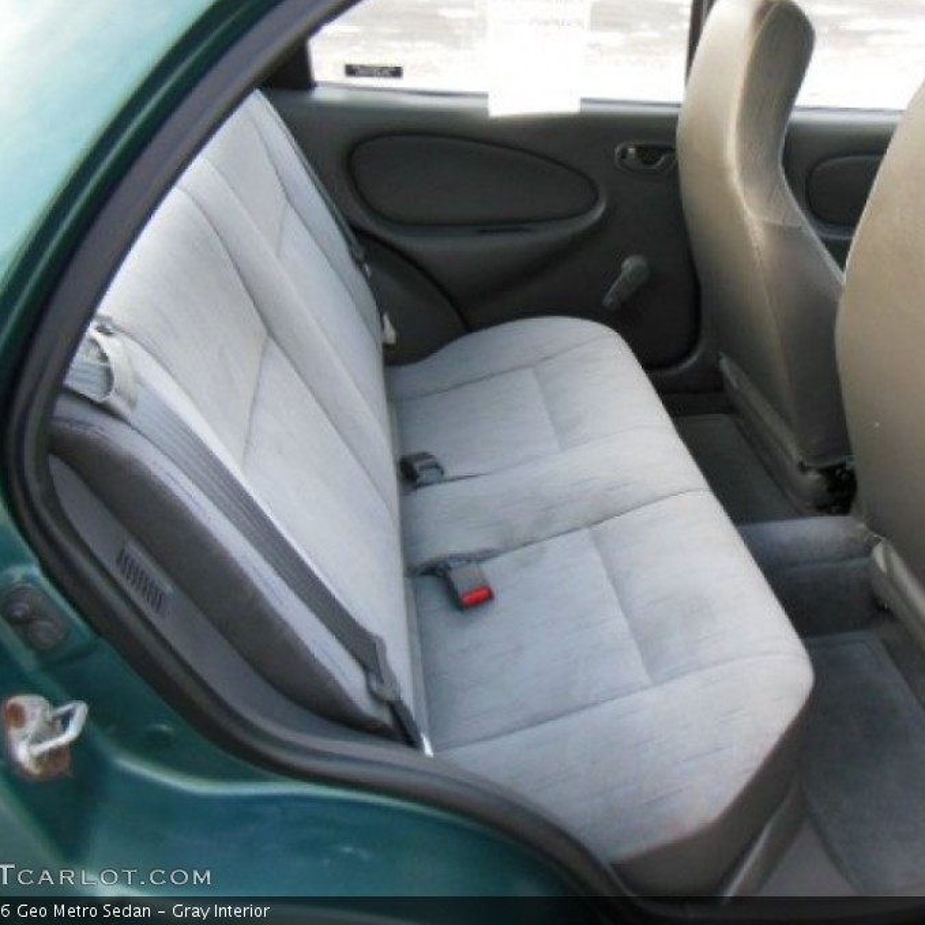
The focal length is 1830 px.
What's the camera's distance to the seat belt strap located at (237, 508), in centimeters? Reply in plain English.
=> The z-distance from the camera to the seat belt strap located at (237, 508) is 167.6 centimeters.
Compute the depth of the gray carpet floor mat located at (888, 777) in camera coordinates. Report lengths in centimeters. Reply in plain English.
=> The z-distance from the camera to the gray carpet floor mat located at (888, 777) is 213.9 centimeters.
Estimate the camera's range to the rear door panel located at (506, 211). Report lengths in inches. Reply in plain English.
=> From the lens, the rear door panel located at (506, 211) is about 117.3 inches away.
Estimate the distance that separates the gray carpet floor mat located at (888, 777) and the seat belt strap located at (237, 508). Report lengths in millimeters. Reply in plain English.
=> Measured point to point, the gray carpet floor mat located at (888, 777) and the seat belt strap located at (237, 508) are 880 millimeters apart.
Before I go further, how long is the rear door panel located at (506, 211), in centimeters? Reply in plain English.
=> In the real world, the longest dimension of the rear door panel located at (506, 211) is about 74.0 centimeters.
